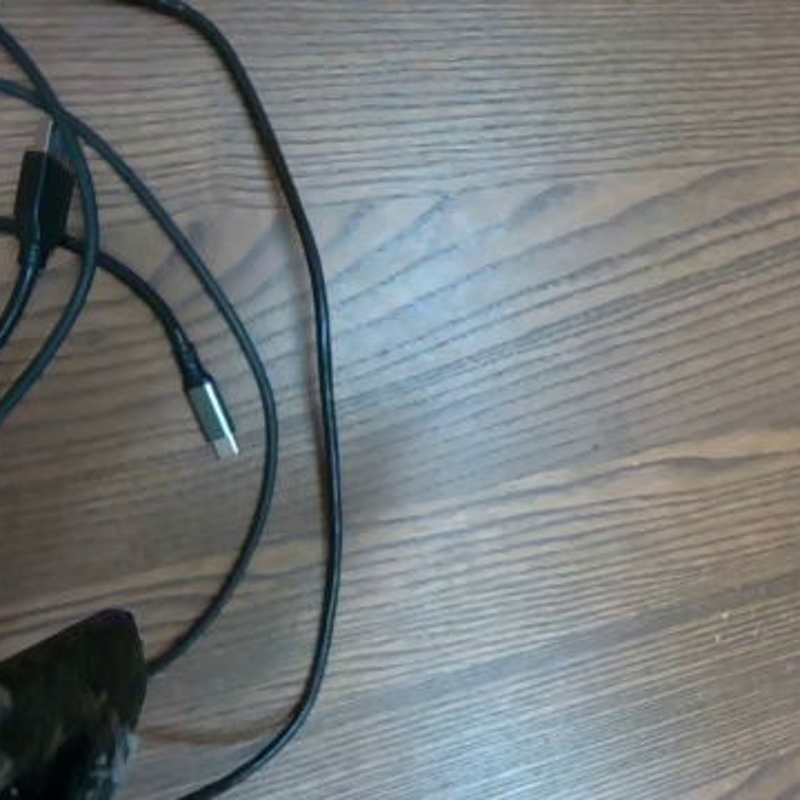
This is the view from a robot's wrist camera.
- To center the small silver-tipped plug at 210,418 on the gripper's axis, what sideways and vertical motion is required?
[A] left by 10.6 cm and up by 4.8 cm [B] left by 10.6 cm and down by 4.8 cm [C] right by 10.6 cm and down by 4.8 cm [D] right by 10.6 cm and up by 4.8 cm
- B
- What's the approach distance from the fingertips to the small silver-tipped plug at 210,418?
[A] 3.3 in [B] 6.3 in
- B
